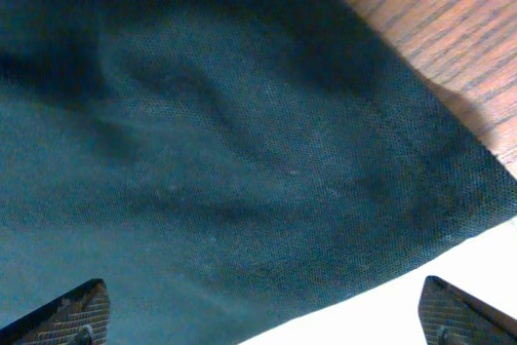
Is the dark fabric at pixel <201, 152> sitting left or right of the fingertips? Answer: Left
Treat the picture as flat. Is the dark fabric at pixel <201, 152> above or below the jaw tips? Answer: Above
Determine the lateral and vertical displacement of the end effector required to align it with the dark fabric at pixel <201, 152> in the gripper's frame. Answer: Left: 2.1 cm / up: 3.2 cm
